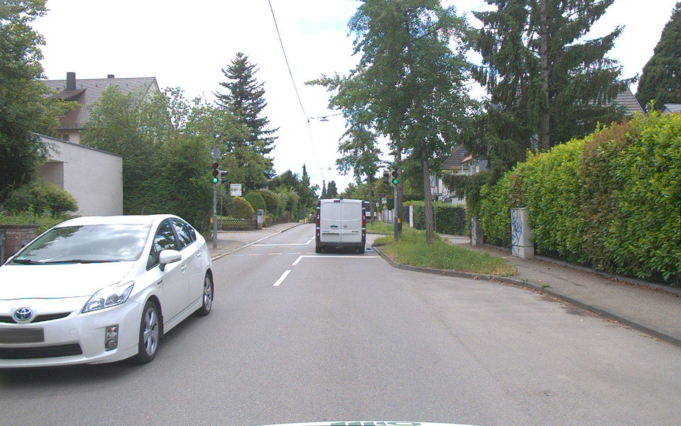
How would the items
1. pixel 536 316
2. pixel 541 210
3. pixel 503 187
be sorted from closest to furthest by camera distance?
pixel 536 316
pixel 541 210
pixel 503 187

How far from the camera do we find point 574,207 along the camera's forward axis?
535 inches

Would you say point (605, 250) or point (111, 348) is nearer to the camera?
point (111, 348)

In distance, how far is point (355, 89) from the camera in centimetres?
2595

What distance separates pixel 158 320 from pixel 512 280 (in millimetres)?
8149

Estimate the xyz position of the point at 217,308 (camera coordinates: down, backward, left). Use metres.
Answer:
(1.50, -9.09, 2.05)

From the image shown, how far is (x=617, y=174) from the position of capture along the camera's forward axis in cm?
1148

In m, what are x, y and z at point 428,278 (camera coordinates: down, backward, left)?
(1.49, -13.04, -1.88)

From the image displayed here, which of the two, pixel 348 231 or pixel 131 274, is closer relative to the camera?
pixel 131 274

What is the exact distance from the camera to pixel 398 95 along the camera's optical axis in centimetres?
1673

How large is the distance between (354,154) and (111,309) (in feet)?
122

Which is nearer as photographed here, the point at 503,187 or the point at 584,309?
the point at 584,309

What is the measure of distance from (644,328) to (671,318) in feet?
1.54

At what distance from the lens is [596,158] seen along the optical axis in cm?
1233

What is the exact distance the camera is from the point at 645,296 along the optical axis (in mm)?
9437

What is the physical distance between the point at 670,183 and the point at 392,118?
30.2ft

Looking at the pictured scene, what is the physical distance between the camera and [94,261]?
21.5ft

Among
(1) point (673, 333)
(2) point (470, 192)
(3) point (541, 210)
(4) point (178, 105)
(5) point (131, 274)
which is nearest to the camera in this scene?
(5) point (131, 274)

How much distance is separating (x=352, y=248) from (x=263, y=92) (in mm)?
50684

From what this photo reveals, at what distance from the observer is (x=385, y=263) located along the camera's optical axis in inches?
652

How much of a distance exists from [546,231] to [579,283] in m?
4.55

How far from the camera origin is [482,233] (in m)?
22.8

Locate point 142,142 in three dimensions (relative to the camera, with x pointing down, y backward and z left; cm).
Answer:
(-304, -2717, 967)
